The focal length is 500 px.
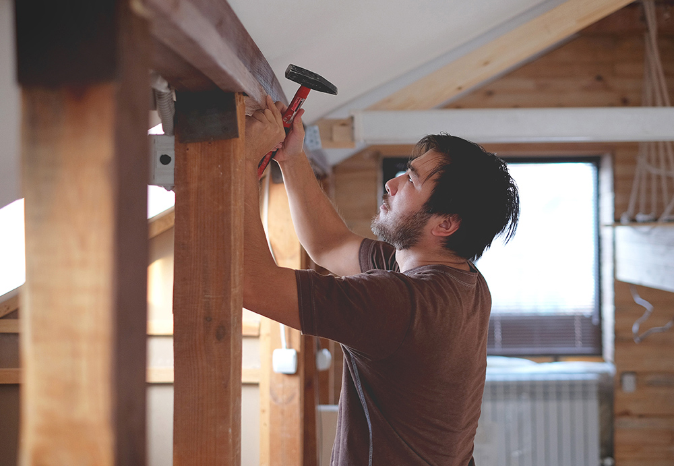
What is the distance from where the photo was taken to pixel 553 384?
2953mm

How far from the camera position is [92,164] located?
37 cm

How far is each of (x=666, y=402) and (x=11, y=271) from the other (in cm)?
343

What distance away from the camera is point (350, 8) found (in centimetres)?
110

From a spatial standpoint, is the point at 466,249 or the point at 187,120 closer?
the point at 187,120

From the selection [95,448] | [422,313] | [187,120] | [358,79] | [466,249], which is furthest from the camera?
[358,79]

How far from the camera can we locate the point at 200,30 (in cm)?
60

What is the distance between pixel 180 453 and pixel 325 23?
88cm

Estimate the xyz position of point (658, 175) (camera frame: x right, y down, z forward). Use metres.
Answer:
(1.92, -0.35, 2.96)

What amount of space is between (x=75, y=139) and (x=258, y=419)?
189 centimetres

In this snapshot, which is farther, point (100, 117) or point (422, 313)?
point (422, 313)

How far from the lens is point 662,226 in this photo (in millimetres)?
2395

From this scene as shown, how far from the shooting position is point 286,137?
1.15m

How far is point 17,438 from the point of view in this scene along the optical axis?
1.89 metres

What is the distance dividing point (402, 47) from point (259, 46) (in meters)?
0.67

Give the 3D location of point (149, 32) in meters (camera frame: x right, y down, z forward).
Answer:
(-0.16, -0.17, 0.43)

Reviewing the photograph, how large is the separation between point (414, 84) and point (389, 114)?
15cm

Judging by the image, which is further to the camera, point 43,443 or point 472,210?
point 472,210

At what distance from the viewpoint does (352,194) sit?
2.97 m

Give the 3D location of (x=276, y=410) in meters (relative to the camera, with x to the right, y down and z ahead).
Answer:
(-0.23, 0.68, 1.91)

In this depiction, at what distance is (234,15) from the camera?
2.52 ft

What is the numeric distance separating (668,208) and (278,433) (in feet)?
6.87

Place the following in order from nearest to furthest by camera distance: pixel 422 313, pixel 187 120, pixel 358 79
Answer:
pixel 187 120
pixel 422 313
pixel 358 79
